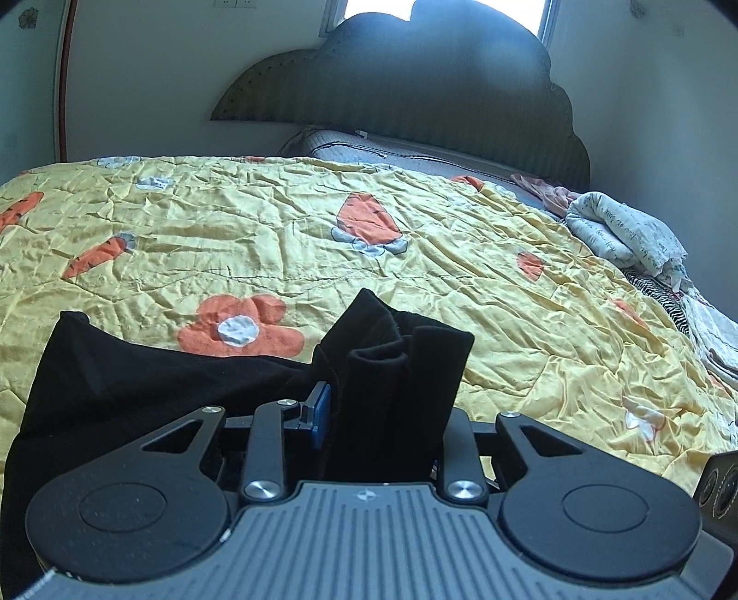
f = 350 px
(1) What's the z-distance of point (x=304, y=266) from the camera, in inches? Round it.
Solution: Close to 14 inches.
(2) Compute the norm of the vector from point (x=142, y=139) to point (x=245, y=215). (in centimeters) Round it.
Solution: I'd say 124 centimeters.
